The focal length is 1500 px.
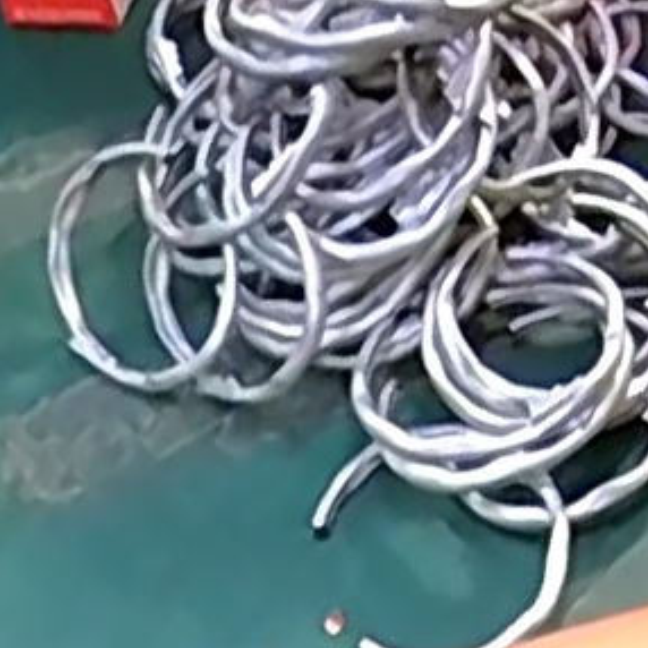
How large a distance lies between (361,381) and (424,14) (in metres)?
0.090

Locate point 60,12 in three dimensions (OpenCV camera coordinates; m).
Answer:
(-0.087, -0.103, 0.499)

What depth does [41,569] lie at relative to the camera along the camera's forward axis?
14.31 inches

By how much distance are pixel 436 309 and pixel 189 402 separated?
0.229ft

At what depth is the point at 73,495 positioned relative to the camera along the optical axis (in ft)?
1.236

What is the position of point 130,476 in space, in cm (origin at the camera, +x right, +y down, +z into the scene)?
(-4.7, 3.7, 37.9)

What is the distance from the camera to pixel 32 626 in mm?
354

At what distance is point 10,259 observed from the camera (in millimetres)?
437

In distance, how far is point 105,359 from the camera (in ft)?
1.317

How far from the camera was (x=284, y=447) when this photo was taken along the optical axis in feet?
1.239

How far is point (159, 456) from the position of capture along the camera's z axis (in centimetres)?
38.3

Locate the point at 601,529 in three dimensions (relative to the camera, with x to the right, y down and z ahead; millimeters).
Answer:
(66, 48, 354)

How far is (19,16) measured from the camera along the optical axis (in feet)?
1.655

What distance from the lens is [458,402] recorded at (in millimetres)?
368

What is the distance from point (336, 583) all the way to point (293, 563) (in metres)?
0.012
